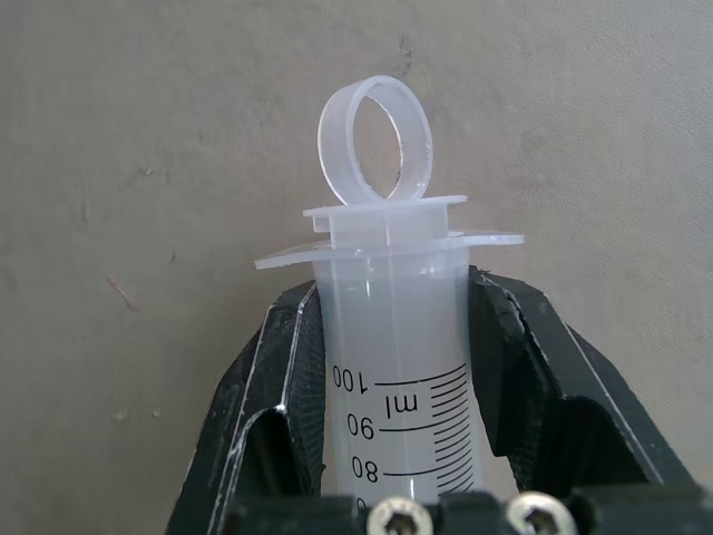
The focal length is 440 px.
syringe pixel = (392, 336)
